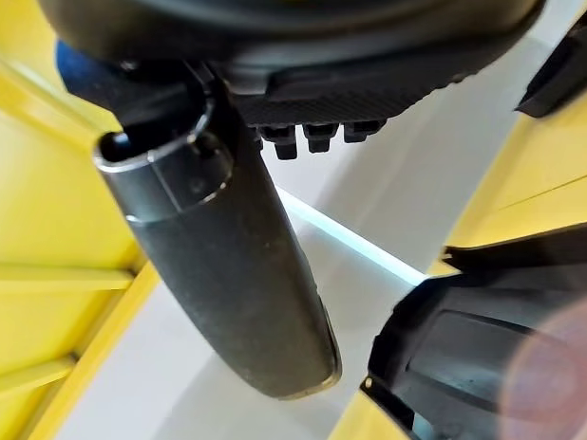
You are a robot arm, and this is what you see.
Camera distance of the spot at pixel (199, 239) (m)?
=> The spot at pixel (199, 239) sits about 0.064m away.
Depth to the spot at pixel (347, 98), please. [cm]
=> I'd estimate 6.5cm.
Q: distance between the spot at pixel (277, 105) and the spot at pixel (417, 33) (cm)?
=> My estimate is 3.2cm.
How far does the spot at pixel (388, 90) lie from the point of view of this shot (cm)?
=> 6.2cm, roughly.
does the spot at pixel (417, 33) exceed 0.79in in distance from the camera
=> yep
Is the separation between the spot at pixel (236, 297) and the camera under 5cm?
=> nope
